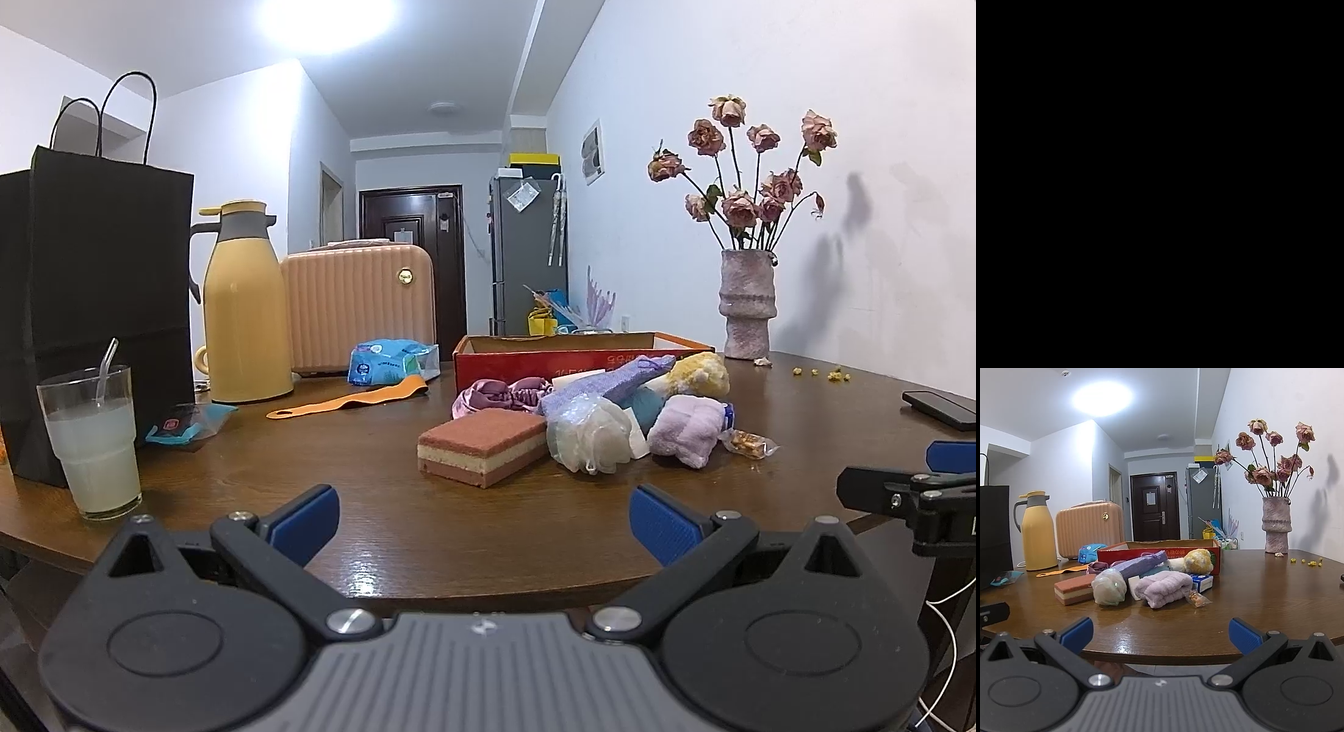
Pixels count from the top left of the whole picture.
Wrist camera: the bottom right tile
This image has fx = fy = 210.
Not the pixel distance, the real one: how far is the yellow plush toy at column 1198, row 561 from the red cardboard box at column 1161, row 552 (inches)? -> About 3.0 in.
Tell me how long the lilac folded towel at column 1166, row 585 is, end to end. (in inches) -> 3.9 in, roughly.
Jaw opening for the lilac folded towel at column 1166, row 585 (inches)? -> The lilac folded towel at column 1166, row 585: about 2.2 in.
